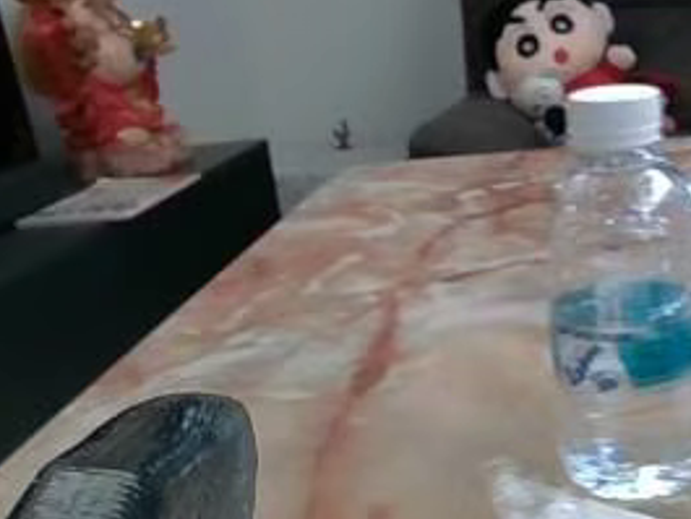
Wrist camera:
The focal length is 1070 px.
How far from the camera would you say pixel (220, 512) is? 92 millimetres
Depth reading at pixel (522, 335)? 507 millimetres
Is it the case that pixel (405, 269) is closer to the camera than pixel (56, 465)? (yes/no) No
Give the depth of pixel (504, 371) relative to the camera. 468 millimetres
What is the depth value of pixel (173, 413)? 91 millimetres
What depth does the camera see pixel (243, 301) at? 639 millimetres
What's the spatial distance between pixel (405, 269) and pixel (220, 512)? 557 millimetres
